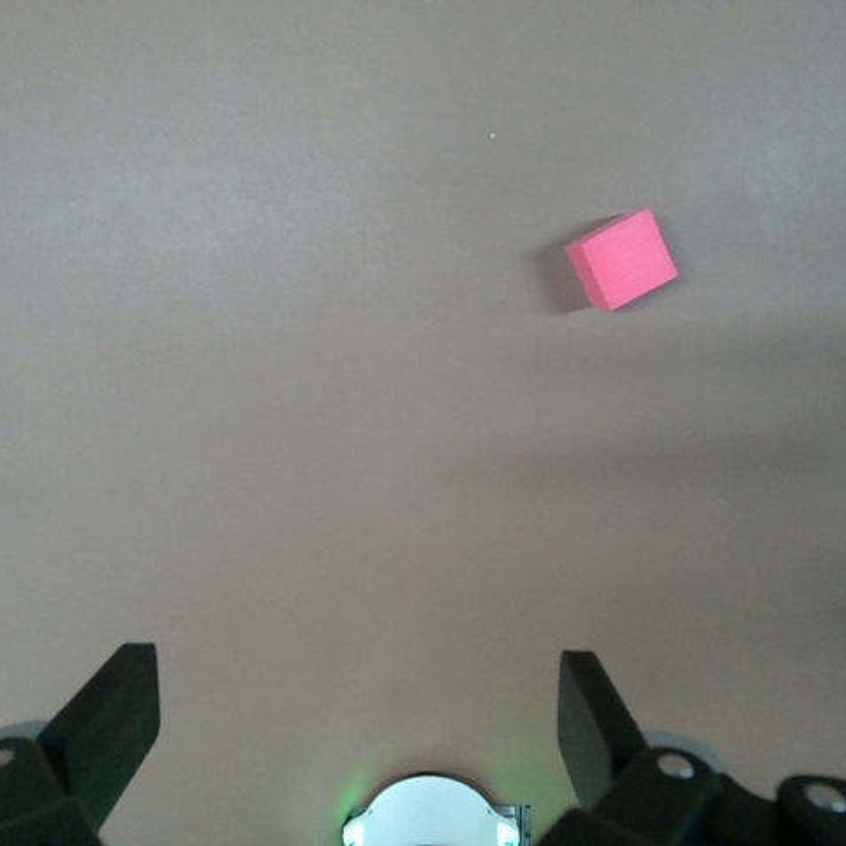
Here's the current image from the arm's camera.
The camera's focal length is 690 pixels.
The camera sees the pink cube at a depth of 53.6 cm.
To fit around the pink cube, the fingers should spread 6.9 cm.
